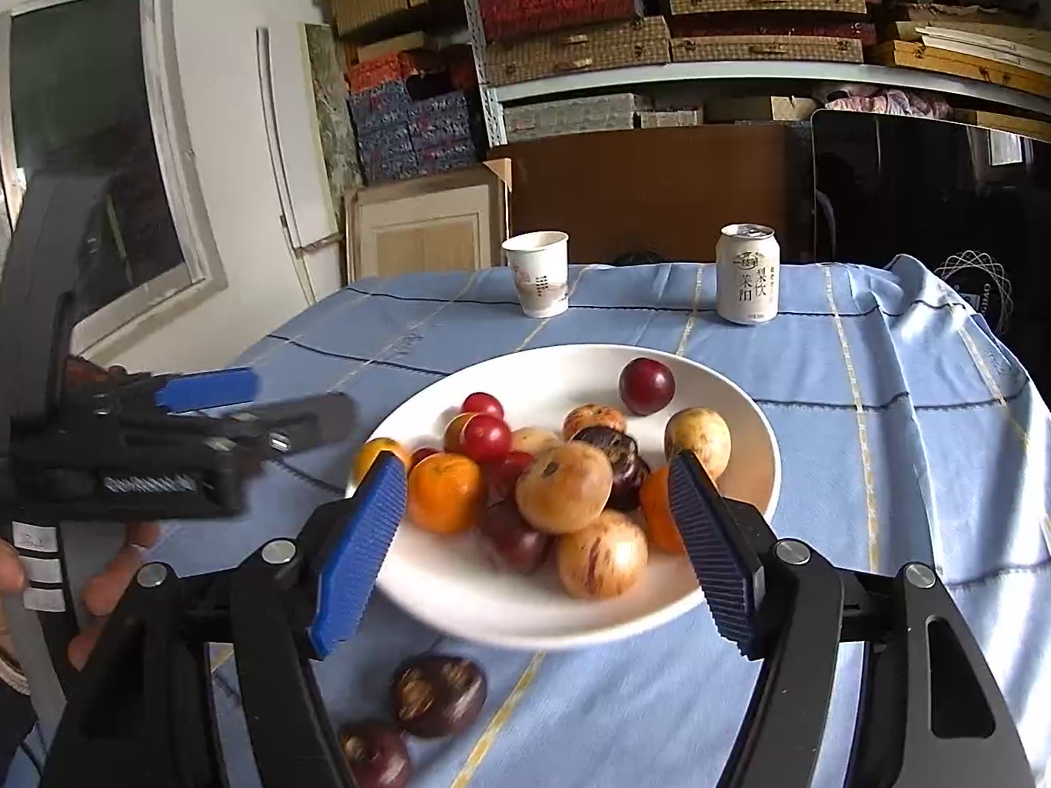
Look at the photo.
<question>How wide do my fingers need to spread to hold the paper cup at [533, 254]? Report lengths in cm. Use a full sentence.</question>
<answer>The width across the paper cup at [533, 254] works out to 6.0 centimetres.</answer>
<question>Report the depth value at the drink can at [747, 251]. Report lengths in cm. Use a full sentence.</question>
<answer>Along the camera's viewing axis, the drink can at [747, 251] is 40.5 centimetres out.</answer>
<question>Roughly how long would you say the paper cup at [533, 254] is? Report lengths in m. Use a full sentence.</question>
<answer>End to end, the paper cup at [533, 254] spans about 0.102 metres.</answer>
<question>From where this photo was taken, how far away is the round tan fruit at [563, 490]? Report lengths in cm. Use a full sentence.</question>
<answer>The estimated depth of the round tan fruit at [563, 490] from the camera is 19.7 centimetres.</answer>
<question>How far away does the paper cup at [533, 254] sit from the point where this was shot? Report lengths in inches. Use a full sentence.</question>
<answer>Along the camera's viewing axis, the paper cup at [533, 254] is 19.5 inches out.</answer>
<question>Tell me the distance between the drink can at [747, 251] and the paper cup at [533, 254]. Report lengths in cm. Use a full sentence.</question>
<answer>Taking depth into account, the drink can at [747, 251] and the paper cup at [533, 254] are 21.8 centimetres apart.</answer>
